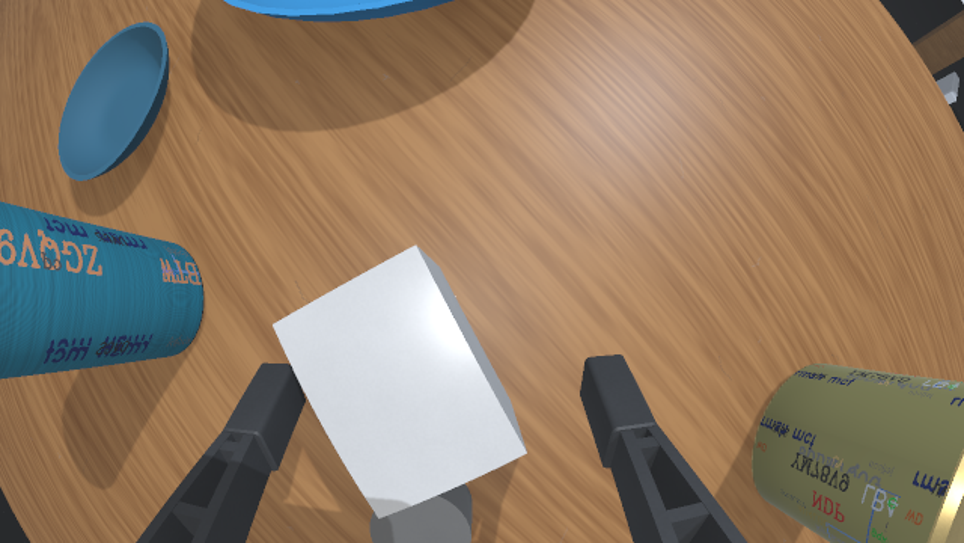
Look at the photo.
The left/right displacement of the can seen at (89,294) relative to the tool tip is 4.3 inches to the left.
Expressed in the hand's own frame, the displacement to the bowl seen at (115,101) is 7.8 inches to the left, 3.6 inches up and 4.5 inches forward.
Measured at the fingertips, my distance to the block is 0.4 inches.
